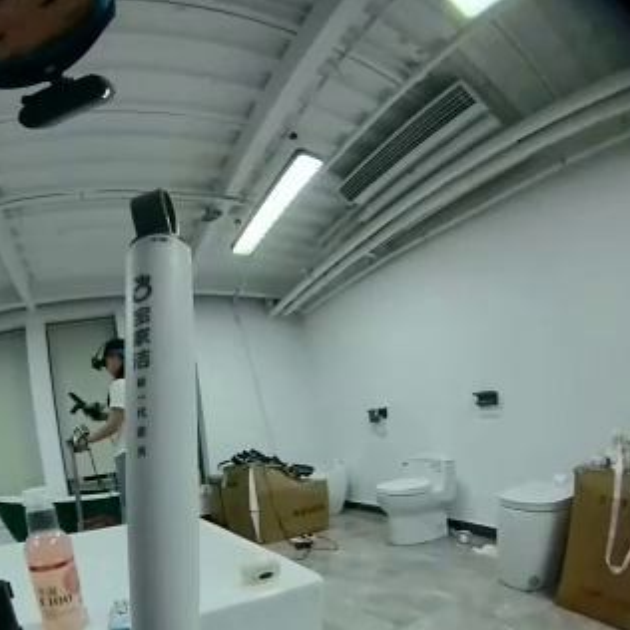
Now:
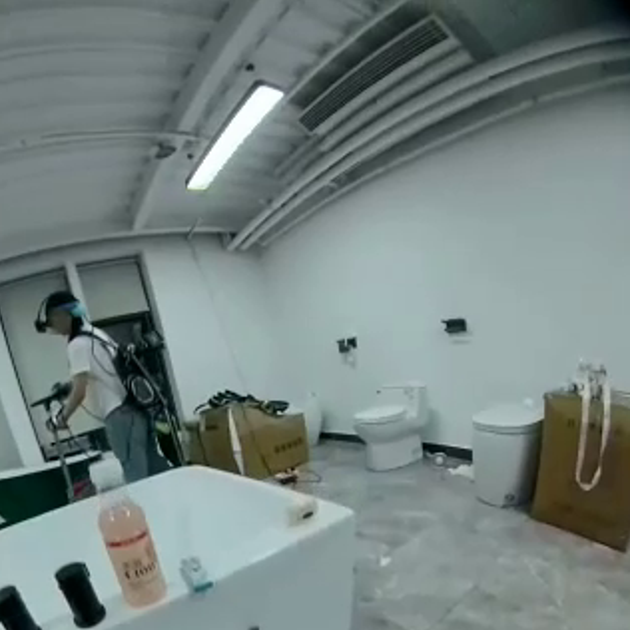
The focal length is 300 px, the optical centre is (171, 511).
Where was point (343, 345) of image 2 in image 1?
[374, 415]
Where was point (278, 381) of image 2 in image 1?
[307, 447]
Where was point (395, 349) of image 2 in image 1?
[425, 421]
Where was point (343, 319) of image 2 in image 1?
[376, 389]
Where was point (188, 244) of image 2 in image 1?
[232, 307]
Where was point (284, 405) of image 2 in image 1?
[308, 470]
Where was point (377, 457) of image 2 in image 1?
[398, 530]
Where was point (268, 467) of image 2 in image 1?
[284, 530]
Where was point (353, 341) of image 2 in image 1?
[384, 412]
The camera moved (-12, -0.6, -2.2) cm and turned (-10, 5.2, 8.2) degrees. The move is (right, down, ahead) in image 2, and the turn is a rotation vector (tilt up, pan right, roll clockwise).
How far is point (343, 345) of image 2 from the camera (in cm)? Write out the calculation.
Match in image 1: (374, 415)
Lens distortion: too large to triangulate
Estimated depth ≈ 242.9 cm
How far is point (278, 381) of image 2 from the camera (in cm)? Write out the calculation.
Match in image 1: (307, 447)
Lens distortion: too large to triangulate
Estimated depth ≈ 323.6 cm
